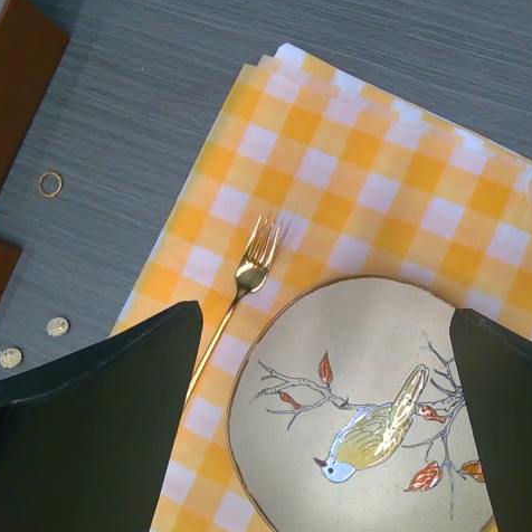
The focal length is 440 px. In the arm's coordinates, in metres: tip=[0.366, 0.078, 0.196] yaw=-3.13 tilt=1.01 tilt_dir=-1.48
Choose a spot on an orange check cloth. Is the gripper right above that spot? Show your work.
Orange check cloth: pixel (378, 186)
Going straight down, the gripper lands at: (353, 319)
Offset right in the image ≈ 0.018 m
Offset up in the image ≈ 0.099 m
Image right, in the arm's axes = (cos(yaw), sin(yaw)) = (cos(-3.13), sin(-3.13)) = (-1.000, -0.012)
Image up, in the arm's axes = (-sin(yaw), cos(yaw)) = (0.012, -1.000)
Move = offset right × image right + offset up × image up = 0.018 × (-1.000, -0.012) + 0.099 × (0.012, -1.000) = (-0.017, -0.099) m
New position = tip + move = (0.366, 0.078) + (-0.017, -0.099) = (0.349, -0.021) m
Length of the move = √((-0.017)² + (-0.099)²) = 0.100 m
Lined up (within 0.02 m)? 0.100 ≥ 0.02, so no
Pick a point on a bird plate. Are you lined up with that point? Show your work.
Bird plate: pixel (350, 437)
Going straight down, the gripper lands at: (353, 319)
Offset right in the image ≈ -0.002 m
Offset up in the image ≈ -0.082 m
Image right, in the arm's axes = (cos(yaw), sin(yaw)) = (cos(-3.13), sin(-3.13)) = (-1.000, -0.012)
Image up, in the arm's axes = (-sin(yaw), cos(yaw)) = (0.012, -1.000)
Move = offset right × image right + offset up × image up = -0.002 × (-1.000, -0.012) + (-0.082) × (0.012, -1.000) = (0.001, 0.082) m
New position = tip + move = (0.366, 0.078) + (0.001, 0.082) = (0.367, 0.160) m
Length of the move = √(0.001² + 0.082²) = 0.082 m
Lined up (within 0.02 m)? 0.082 ≥ 0.02, so no
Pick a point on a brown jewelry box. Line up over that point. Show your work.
Brown jewelry box: pixel (2, 258)
Going straight down, the gripper lands at: (353, 319)
Offset right in the image ≈ -0.282 m
Offset up in the image ≈ 0.045 m
Image right, in the arm's axes = (cos(yaw), sin(yaw)) = (cos(-3.13), sin(-3.13)) = (-1.000, -0.012)
Image up, in the arm's axes = (-sin(yaw), cos(yaw)) = (0.012, -1.000)
Move = offset right × image right + offset up × image up = -0.282 × (-1.000, -0.012) + 0.045 × (0.012, -1.000) = (0.283, -0.042) m
New position = tip + move = (0.366, 0.078) + (0.283, -0.042) = (0.649, 0.036) m
Length of the move = √(0.283² + (-0.042)²) = 0.286 m
Lined up to begin with (within 0.02 m)? 0.286 ≥ 0.02, so no
